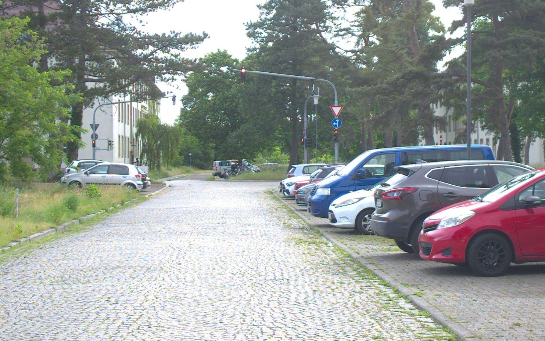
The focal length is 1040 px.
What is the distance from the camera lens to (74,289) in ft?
41.4

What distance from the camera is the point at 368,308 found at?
442 inches

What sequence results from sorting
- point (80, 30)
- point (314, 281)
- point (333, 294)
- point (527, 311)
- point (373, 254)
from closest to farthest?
point (527, 311)
point (333, 294)
point (314, 281)
point (373, 254)
point (80, 30)

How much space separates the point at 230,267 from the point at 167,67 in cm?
5051

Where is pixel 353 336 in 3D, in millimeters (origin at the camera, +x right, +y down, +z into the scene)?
(712, 1451, 9199)

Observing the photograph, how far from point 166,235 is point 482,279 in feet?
30.1

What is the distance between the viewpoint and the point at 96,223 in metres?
27.1

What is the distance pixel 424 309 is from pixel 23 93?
3607 centimetres

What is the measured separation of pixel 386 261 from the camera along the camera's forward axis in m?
16.7

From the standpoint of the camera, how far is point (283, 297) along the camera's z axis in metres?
11.7

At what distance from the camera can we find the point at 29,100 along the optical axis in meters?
44.9

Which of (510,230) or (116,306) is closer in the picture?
(116,306)

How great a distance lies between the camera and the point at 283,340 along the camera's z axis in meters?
8.86

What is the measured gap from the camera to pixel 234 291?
12304mm

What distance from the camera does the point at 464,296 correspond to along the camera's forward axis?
1231 centimetres

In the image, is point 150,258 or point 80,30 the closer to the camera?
point 150,258

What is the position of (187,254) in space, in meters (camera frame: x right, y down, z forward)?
(-1.37, 1.36, 16.94)

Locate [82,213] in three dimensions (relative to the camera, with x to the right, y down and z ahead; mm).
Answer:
(-5015, 1135, 27642)

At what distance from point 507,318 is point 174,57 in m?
57.1

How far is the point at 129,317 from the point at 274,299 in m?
2.03

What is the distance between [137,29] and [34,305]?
59907mm

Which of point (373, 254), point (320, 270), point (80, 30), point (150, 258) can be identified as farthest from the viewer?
point (80, 30)

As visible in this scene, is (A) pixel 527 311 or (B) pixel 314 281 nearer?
(A) pixel 527 311
